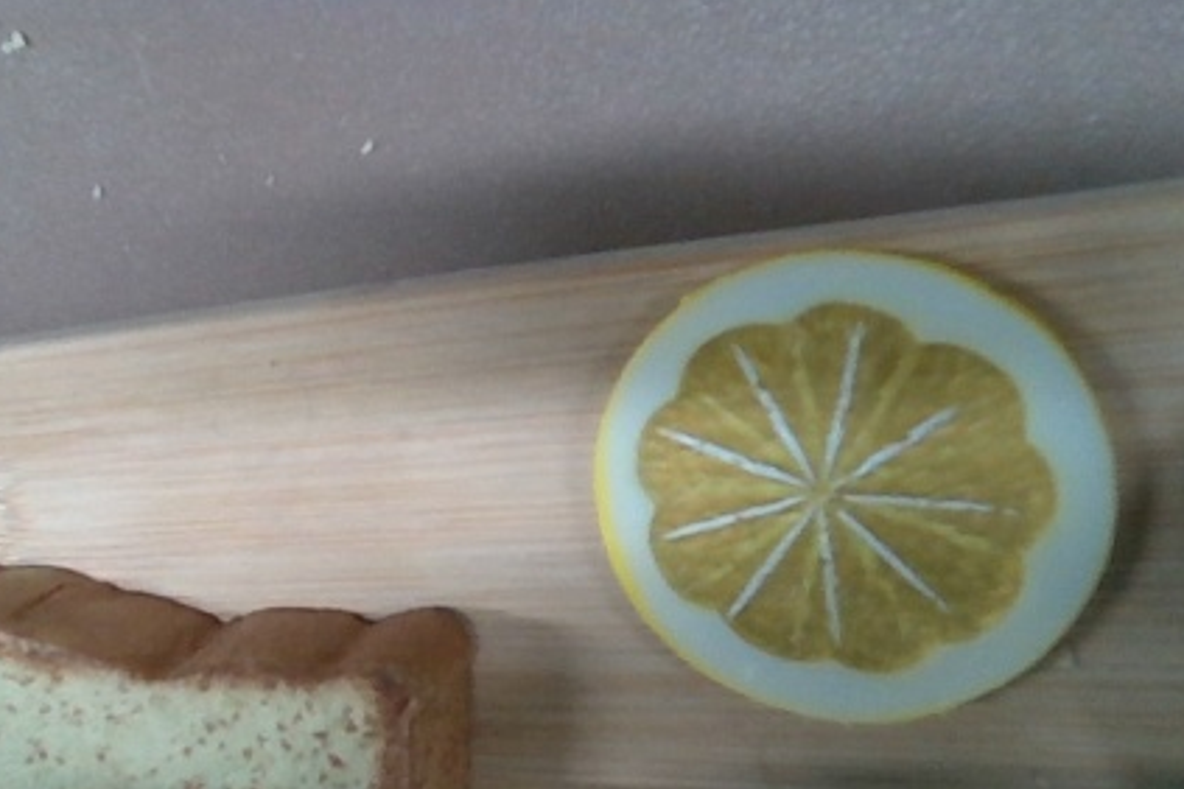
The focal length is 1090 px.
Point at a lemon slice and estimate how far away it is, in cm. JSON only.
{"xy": [860, 491], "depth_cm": 12.7}
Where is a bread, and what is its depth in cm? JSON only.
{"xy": [9, 773], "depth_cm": 16.6}
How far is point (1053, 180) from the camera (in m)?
0.123
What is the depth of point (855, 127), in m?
0.129
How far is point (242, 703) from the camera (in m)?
0.147
